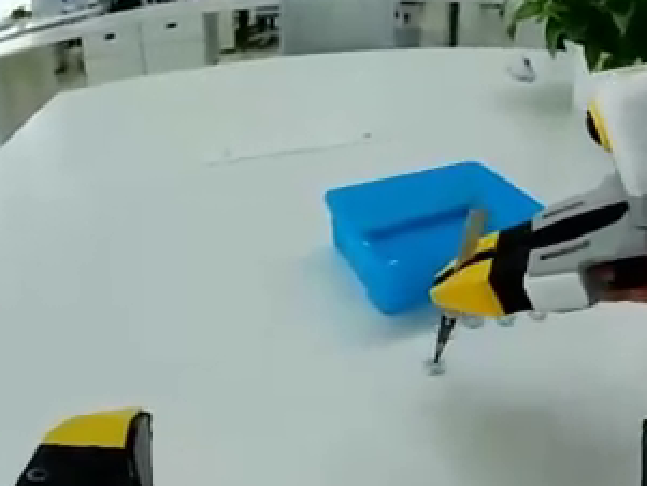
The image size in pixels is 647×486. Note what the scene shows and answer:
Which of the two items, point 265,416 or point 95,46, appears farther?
point 95,46

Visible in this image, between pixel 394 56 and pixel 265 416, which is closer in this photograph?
pixel 265 416

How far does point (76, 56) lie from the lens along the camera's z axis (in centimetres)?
370.3

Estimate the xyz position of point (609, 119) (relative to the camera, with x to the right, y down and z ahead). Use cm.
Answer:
(12.0, -5.1, 15.9)

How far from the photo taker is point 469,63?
974 millimetres

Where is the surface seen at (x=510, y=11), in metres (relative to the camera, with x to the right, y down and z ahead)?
(0.323, -0.411, 0.681)

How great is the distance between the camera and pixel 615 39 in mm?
548

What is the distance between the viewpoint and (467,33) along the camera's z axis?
311.1 cm

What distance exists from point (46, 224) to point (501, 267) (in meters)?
0.50

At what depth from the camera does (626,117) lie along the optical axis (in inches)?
5.94

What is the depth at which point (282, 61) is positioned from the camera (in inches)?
40.58

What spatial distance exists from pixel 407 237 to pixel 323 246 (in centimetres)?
7.8

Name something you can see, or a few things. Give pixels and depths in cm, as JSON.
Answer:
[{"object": "washer", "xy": [435, 362], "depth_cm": 30.1}, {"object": "potted plant", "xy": [624, 7], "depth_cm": 49.7}, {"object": "blue container", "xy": [430, 229], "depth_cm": 42.9}]

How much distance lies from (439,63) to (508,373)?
0.87 meters

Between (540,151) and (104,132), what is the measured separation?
70.4 cm

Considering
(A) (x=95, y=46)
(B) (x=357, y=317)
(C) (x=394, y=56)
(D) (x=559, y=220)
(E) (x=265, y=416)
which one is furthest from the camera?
(A) (x=95, y=46)

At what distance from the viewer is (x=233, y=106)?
76.3 cm

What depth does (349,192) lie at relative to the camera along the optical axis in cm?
40.0
